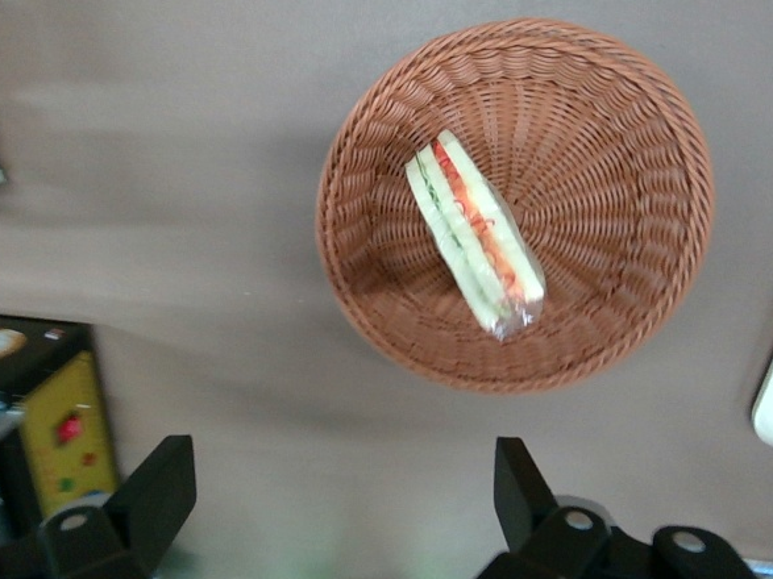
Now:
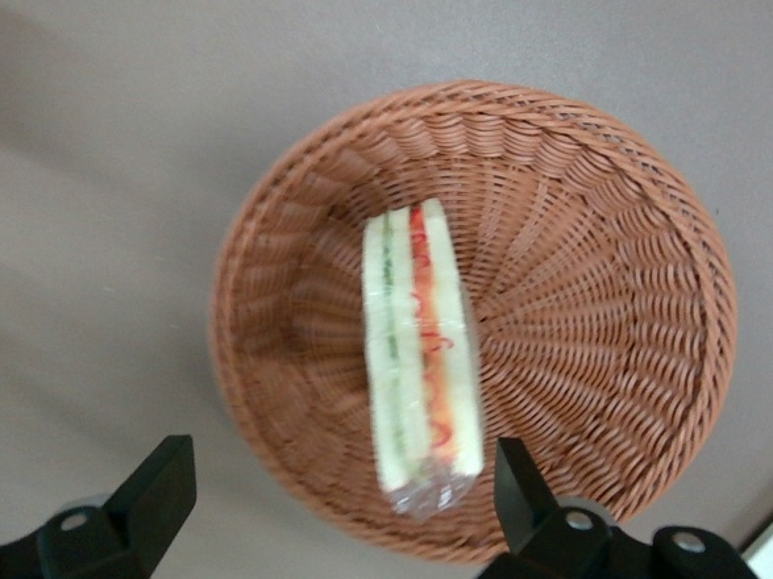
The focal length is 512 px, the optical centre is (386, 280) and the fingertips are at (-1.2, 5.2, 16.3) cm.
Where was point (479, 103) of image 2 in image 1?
[447, 51]
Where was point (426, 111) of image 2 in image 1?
[413, 73]
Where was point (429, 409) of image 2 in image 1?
[494, 268]
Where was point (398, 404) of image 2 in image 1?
[473, 274]
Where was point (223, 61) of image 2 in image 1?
[261, 100]
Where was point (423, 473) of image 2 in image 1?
[506, 308]
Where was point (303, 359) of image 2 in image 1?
[400, 285]
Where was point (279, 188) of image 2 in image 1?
[338, 169]
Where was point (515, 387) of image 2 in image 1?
[560, 242]
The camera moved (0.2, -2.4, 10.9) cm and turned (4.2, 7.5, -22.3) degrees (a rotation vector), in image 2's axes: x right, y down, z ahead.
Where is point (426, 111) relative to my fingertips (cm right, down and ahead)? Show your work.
Match in image 1: (413, 73)
Lens distortion: small
Without the rotation = (413, 73) rotated by (-4.2, -7.5, 22.3) degrees = (415, 128)
Disparity in y = 128 - 111 = 17 px
Pixels from centre = 128 - 280 = -152 px
Depth = (focal length * move down - pixels from centre * move ahead) / disparity = (512 * (-2.4) - (-152) * 10.9) / 17 = (-1228.8 - (-1656.8)) / 17 = 428 / 17 = 25.2 cm
Right of the camera = (x - centre x) * depth / focal length = (426 - 386) * 25.2 / 512 = 2.0 cm
Down from the camera = (y - centre y) * depth / focal length = (111 - 280) * 25.2 / 512 = -8.3 cm
Offset = (right, down, depth) - fingertips = (2.0, -8.3, 25.2) - (-1.2, 5.2, 16.3) = (3.2, -13.5, 8.9) cm
Between the fingers? no
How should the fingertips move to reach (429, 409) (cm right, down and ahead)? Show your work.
Match in image 1: (494, 268)
Lens distortion: small
Without the rotation = (494, 268) rotated by (-4.2, -7.5, 22.3) degrees = (417, 333)
Disparity in y = 333 - 409 = -76 px
Pixels from centre = 333 - 280 = 53 px
Depth = (focal length * move down - pixels from centre * move ahead) / disparity = (512 * (-2.4) - 53 * 10.9) / (-76) = (-1228.8 - 577.7) / (-76) = -1806.5 / (-76) = 23.8 cm
Right of the camera = (x - centre x) * depth / focal length = (429 - 386) * 23.8 / 512 = 2.0 cm
Down from the camera = (y - centre y) * depth / focal length = (409 - 280) * 23.8 / 512 = 6.0 cm
Offset = (right, down, depth) - fingertips = (2.0, 6.0, 23.8) - (-1.2, 5.2, 16.3) = (3.2, 0.8, 7.5) cm
Between the fingers? no
